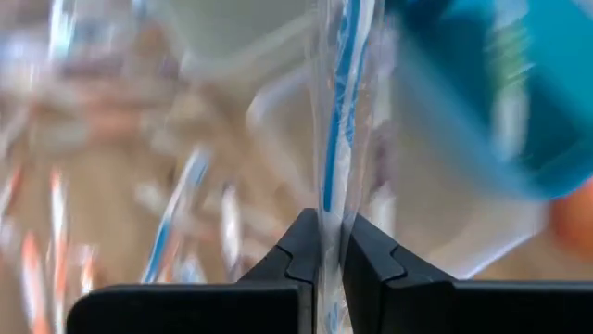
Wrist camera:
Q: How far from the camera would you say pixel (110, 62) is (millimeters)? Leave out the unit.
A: 294
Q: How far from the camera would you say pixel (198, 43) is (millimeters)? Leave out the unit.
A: 303
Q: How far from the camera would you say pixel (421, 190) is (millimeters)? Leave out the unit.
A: 262
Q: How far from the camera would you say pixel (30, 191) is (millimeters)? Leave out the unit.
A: 290
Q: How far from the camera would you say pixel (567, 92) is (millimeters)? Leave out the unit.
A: 263
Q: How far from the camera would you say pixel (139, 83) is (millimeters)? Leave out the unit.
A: 290
